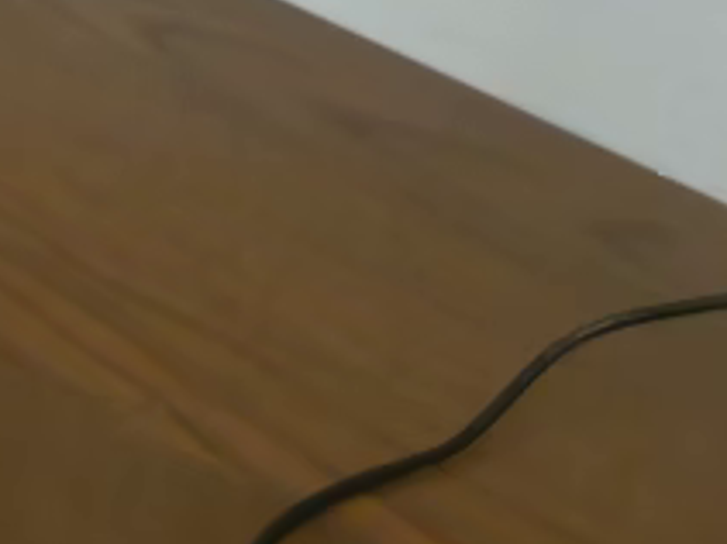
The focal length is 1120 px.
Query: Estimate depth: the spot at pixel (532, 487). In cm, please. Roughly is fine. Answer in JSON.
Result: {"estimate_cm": 38}
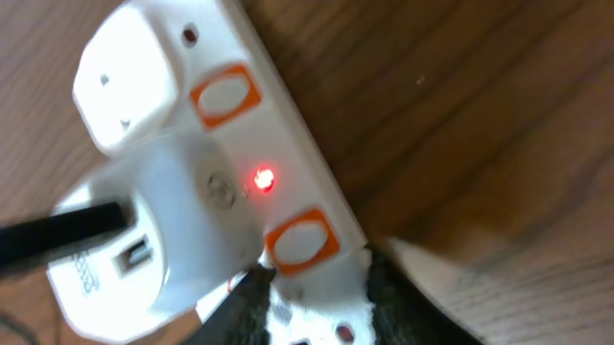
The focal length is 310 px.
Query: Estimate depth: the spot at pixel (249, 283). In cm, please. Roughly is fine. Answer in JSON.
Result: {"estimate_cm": 8}
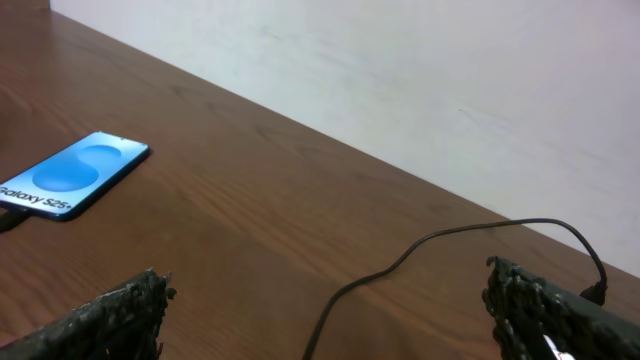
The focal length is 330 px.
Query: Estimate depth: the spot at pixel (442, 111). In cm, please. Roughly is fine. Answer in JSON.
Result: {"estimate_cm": 56}
